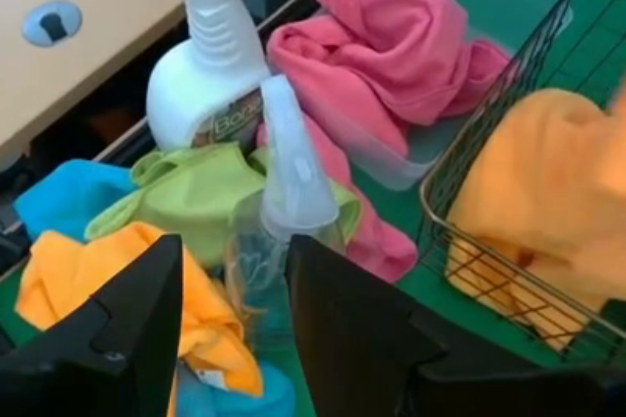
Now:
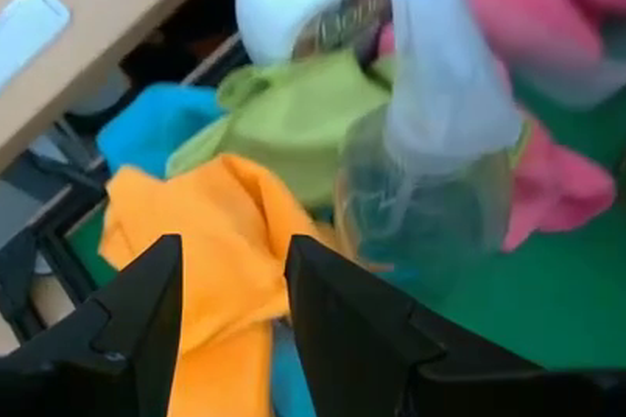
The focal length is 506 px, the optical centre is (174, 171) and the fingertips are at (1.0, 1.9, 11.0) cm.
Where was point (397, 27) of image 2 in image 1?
[268, 133]
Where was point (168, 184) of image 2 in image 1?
[88, 246]
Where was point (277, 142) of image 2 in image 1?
[180, 213]
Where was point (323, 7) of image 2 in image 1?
[216, 108]
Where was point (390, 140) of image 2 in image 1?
[263, 215]
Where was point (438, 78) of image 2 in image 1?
[291, 177]
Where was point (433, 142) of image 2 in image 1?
[289, 218]
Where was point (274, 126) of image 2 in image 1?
[177, 200]
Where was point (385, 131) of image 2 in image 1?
[261, 207]
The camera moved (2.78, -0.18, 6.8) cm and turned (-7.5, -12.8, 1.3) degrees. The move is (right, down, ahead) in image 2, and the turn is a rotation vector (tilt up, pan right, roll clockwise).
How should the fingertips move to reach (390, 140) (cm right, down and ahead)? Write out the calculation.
Same point in image 1: (263, 215)
Lens distortion: small
Without the rotation = (263, 215) rotated by (7.5, 12.8, -1.3) degrees = (386, 146)
Parallax in y = 146 − 140 = 6 px, too small to triangulate
Estimated depth ≈ 17.5 cm
Right of the camera = (x − centre x) × depth / focal length = (390 − 174) × 17.5 / 506 = 7.5 cm
Down from the camera = (y − centre y) × depth / focal length = (140 − 171) × 17.5 / 506 = -1.1 cm
Offset = (right, down, depth) − fingertips = (7.5, -1.1, 17.5) − (1.0, 1.9, 11.0) = (6.5, -3.0, 6.5) cm
Between the fingers? no
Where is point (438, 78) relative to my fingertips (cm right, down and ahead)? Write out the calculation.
Same point in image 1: (291, 177)
Lens distortion: small
Without the rotation = (291, 177) rotated by (7.5, 12.8, -1.3) degrees = (420, 104)
Parallax in y = 104 − 78 = 26 px
Pixels from centre = 104 − 171 = -67 px
Depth = (focal length × move down − pixels from centre × move ahead) / parallax = (506 × (-0.18) − (-67) × 6.8) / 26 = (-91.08 − (-455.6)) / 26 = 364.52 / 26 = 14.0 cm
Right of the camera = (x − centre x) × depth / focal length = (438 − 174) × 14.0 / 506 = 7.3 cm
Down from the camera = (y − centre y) × depth / focal length = (78 − 171) × 14.0 / 506 = -2.6 cm
Offset = (right, down, depth) − fingertips = (7.3, -2.6, 14.0) − (1.0, 1.9, 11.0) = (6.3, -4.5, 3.0) cm
Between the fingers? no
